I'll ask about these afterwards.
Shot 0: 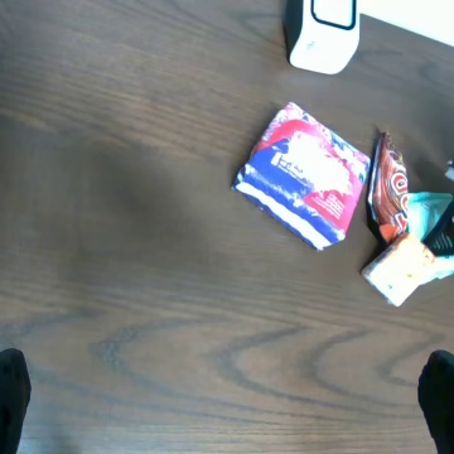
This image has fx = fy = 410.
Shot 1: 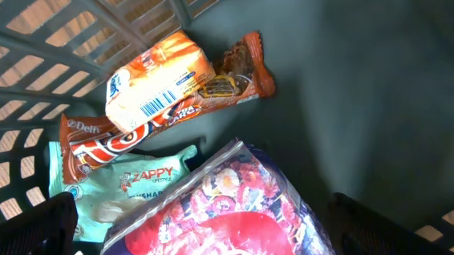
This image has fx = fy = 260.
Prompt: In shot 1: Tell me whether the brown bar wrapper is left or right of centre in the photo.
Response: Left.

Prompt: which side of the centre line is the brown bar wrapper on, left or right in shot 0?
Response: Right.

